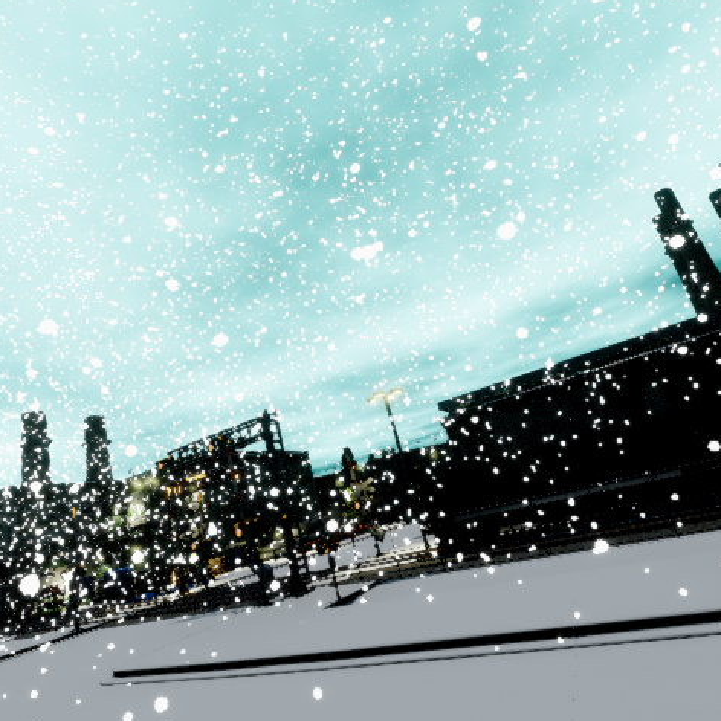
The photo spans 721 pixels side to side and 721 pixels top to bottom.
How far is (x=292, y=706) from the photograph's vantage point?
940 cm

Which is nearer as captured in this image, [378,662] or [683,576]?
[378,662]

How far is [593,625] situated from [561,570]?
7403 millimetres

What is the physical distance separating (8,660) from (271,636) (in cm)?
2037

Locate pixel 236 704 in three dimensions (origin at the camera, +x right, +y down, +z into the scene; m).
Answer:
(-2.71, 7.35, 10.15)

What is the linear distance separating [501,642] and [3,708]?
15.5m

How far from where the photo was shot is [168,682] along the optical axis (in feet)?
43.2

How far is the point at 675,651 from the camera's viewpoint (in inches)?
335

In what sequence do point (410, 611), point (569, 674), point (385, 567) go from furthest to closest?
point (385, 567), point (410, 611), point (569, 674)

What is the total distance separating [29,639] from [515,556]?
3180 cm

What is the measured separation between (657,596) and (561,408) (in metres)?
32.2

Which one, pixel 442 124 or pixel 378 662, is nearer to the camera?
pixel 378 662

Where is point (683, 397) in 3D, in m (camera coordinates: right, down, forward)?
(18.65, 2.25, 30.87)

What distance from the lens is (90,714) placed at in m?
11.7

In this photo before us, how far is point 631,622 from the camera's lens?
963 centimetres

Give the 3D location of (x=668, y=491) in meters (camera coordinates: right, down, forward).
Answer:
(13.92, 6.05, 24.11)

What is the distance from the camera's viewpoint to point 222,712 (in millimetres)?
9849

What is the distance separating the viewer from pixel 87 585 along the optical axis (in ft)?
144

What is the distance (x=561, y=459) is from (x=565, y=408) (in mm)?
18279

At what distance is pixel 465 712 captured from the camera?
25.3 feet

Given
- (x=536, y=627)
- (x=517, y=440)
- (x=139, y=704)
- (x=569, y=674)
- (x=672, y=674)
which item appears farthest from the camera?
(x=517, y=440)

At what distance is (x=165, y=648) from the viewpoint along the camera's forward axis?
55.0 feet

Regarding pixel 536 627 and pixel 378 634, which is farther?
pixel 378 634
